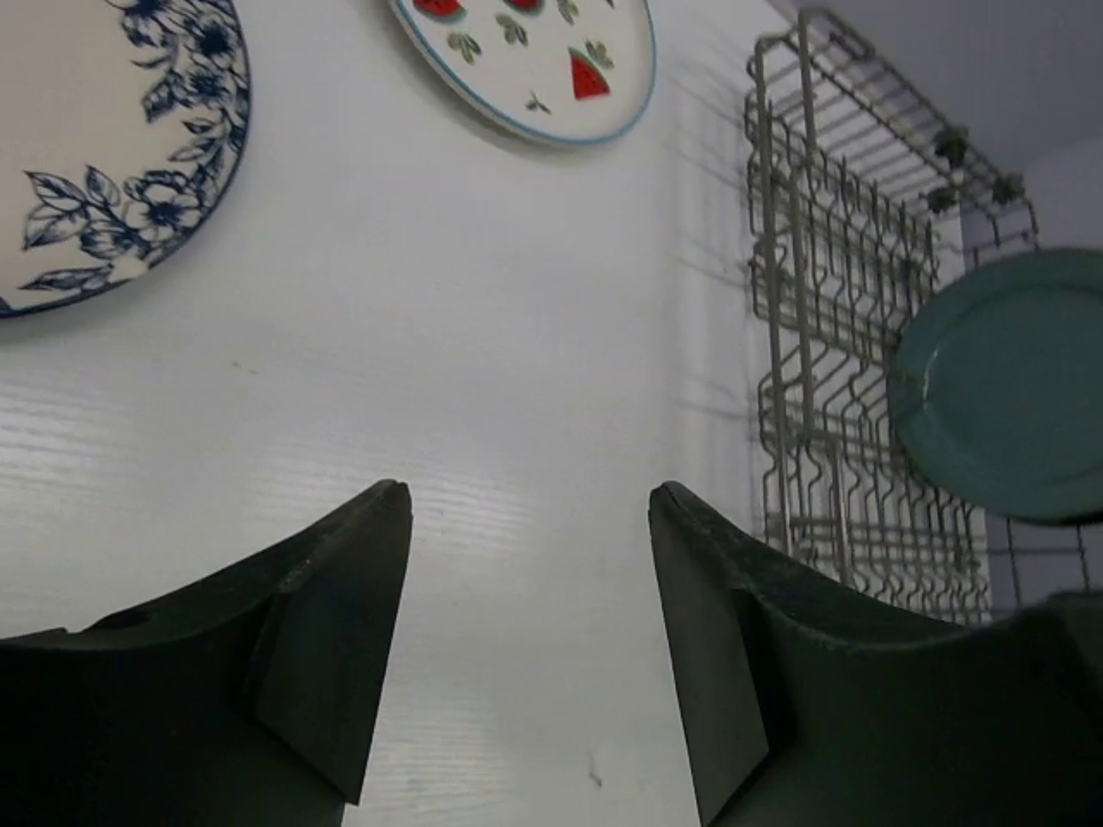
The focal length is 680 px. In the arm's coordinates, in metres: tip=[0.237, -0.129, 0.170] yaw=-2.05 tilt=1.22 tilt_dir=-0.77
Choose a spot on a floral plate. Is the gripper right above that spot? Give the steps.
Floral plate: at (560, 69)
Where the gripper would land: (295, 538)
Error right in the image ≈ 0.130 m
Error up in the image ≈ 0.284 m
Image right, in the arm's axes = (cos(yaw), sin(yaw)) = (cos(-2.05), sin(-2.05)) = (-0.461, -0.887)
Image up, in the arm's axes = (-sin(yaw), cos(yaw)) = (0.887, -0.461)
Move = error right * image right + error up * image up = 0.130 * (-0.461, -0.887) + 0.284 * (0.887, -0.461) = (0.192, -0.246) m
Goal = tip + move = (0.237, -0.129) + (0.192, -0.246) = (0.429, -0.375) m
Length of the move = sqrt(0.192^2 + (-0.246)^2) = 0.312 m
Lined up (within 0.02 m)? 0.312 >= 0.02, so no
